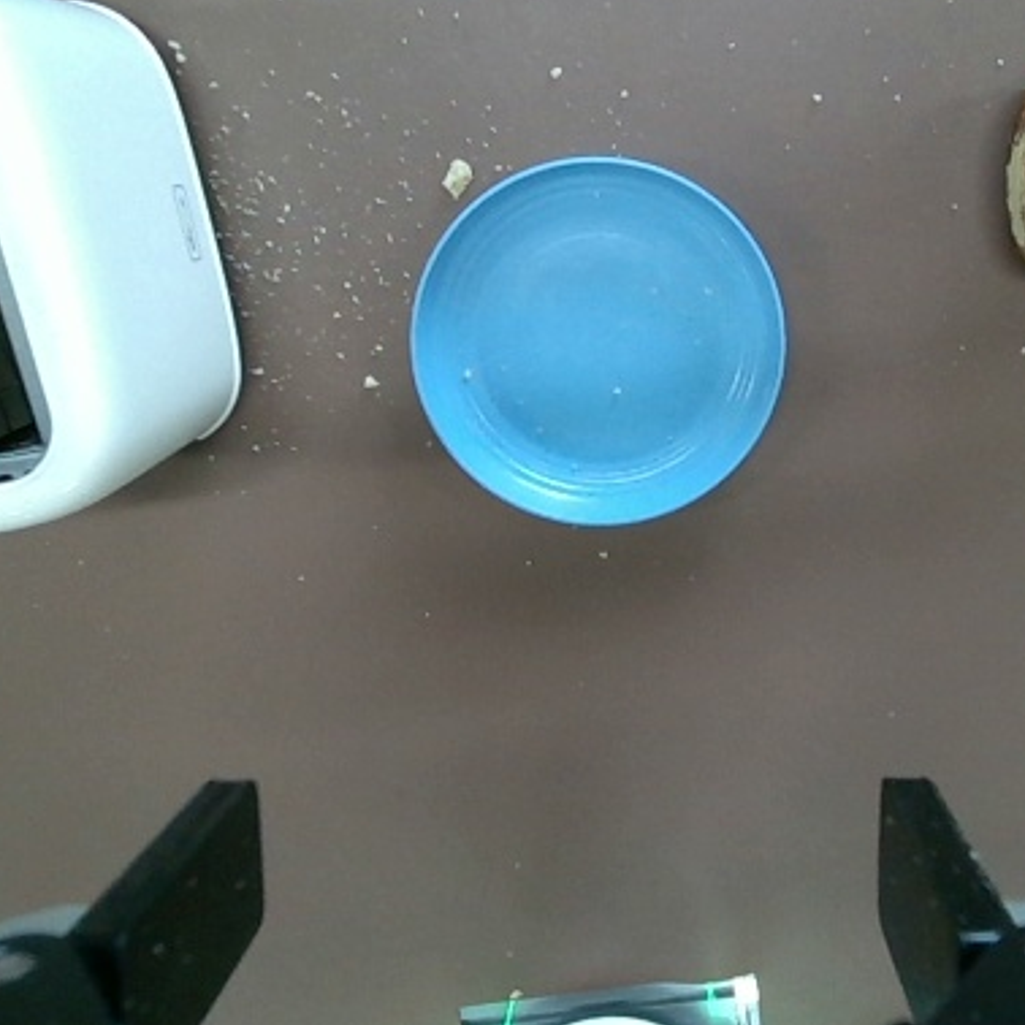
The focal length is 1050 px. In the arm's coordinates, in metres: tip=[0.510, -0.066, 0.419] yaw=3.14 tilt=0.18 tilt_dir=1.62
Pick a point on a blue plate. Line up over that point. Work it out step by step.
Blue plate: at (597, 345)
Spot straight below the gripper: (613, 312)
Offset right in the picture ≈ -0.009 m
Offset up in the picture ≈ -0.018 m
Picture right, in the arm's axes = (cos(yaw), sin(yaw)) = (cos(3.14), sin(3.14)) = (-1.000, 0.002)
Picture up, in the arm's axes = (-sin(yaw), cos(yaw)) = (-0.002, -1.000)
Move = offset right * picture right + offset up * picture up = -0.009 * (-1.000, 0.002) + (-0.018) * (-0.002, -1.000) = (0.009, 0.018) m
Target = tip + move = (0.510, -0.066) + (0.009, 0.018) = (0.519, -0.048) m
Length of the move = sqrt(0.009^2 + 0.018^2) = 0.02012 m
Lined up already (within 0.02 m)? 0.02012 >= 0.02, so no
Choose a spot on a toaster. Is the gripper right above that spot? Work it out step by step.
Toaster: at (1, 128)
Spot straight below the gripper: (613, 312)
Offset right in the picture ≈ -0.225 m
Offset up in the picture ≈ 0.106 m
Picture right, in the arm's axes = (cos(yaw), sin(yaw)) = (cos(3.14), sin(3.14)) = (-1.000, 0.002)
Picture up, in the arm's axes = (-sin(yaw), cos(yaw)) = (-0.002, -1.000)
Move = offset right * picture right + offset up * picture up = -0.225 * (-1.000, 0.002) + 0.106 * (-0.002, -1.000) = (0.225, -0.106) m
Target = tip + move = (0.510, -0.066) + (0.225, -0.106) = (0.735, -0.172) m
Length of the move = sqrt(0.225^2 + (-0.106)^2) = 0.249 m
Lined up (within 0.02 m)? 0.249 >= 0.02, so no
